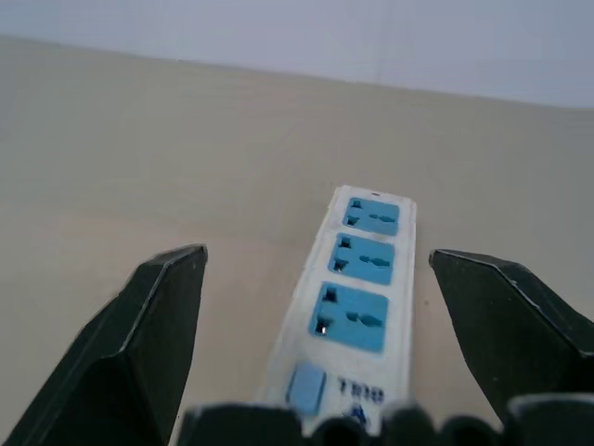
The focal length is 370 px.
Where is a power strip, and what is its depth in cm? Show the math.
Position in the image: (357, 307)
Opposite edges: (293, 294), (410, 336)
Span in pixels = √((410 − 293)² + (336 − 294)²) = 124 px
Physical span ≈ 5.5 cm
Distance = focal length × physical span ÷ span in pixels = 370 × 5.5 ÷ 124 = 16.4 cm
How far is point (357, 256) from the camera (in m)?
0.196
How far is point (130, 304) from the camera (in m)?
0.065
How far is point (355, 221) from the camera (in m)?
0.222
